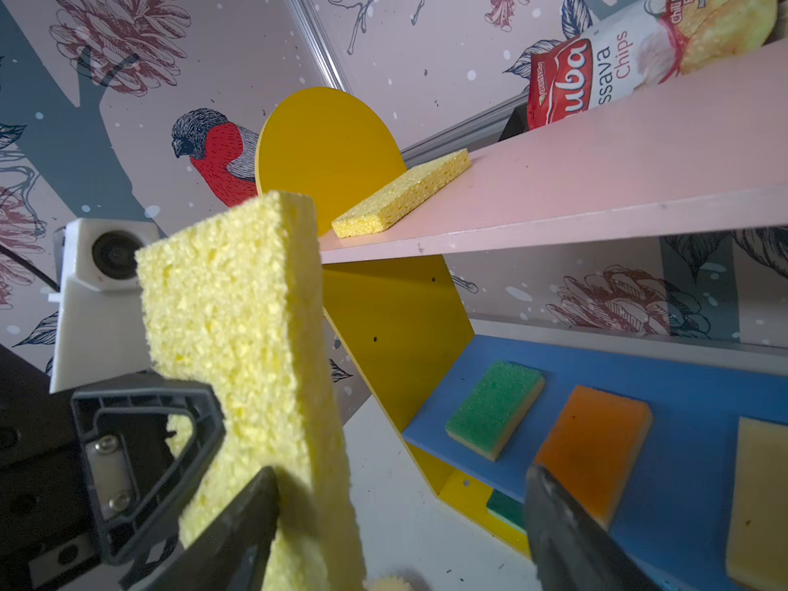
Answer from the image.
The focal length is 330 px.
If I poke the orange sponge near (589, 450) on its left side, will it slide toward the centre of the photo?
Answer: no
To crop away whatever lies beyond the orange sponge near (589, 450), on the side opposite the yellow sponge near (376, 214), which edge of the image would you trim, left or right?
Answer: right
